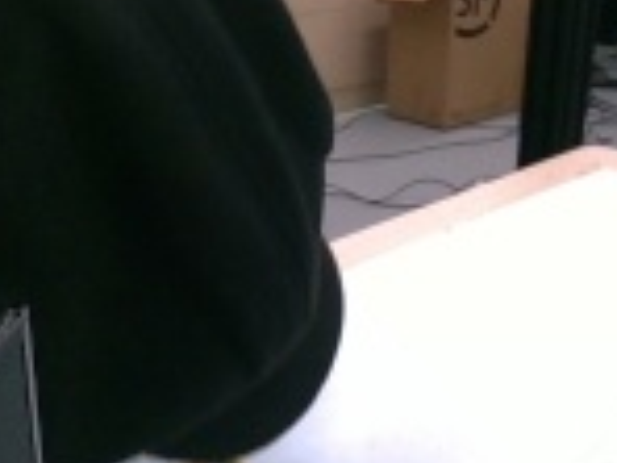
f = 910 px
I need to know: is the point at (402, 273) nearer the camera than the point at (106, 339) is? (yes/no)
no

Quick one: the point at (460, 81) or the point at (364, 331), which is farther out from the camera?
the point at (460, 81)

What's the distance from my viewpoint to the point at (456, 148)?
2956mm

Where along the depth axis is the point at (110, 314), counting from the camera?
202mm

Please report the distance between the lens and the point at (435, 127).
3150mm

What's the straight distance from the point at (402, 273) over to the point at (456, 148)?
2457mm

